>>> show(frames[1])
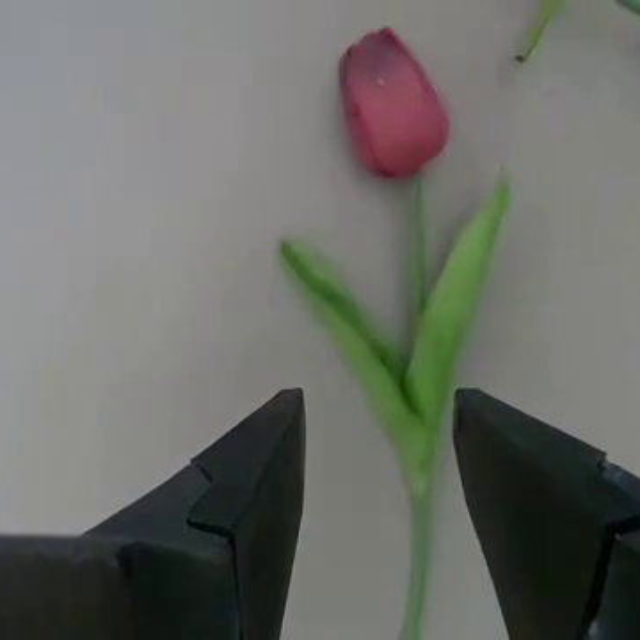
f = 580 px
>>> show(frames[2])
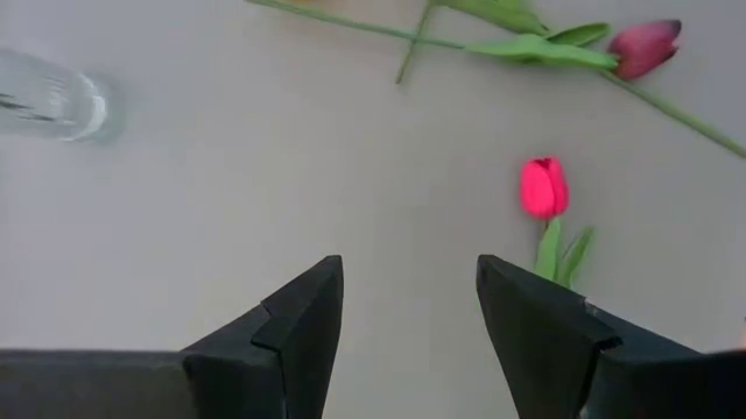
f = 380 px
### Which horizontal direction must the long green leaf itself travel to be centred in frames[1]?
Left.

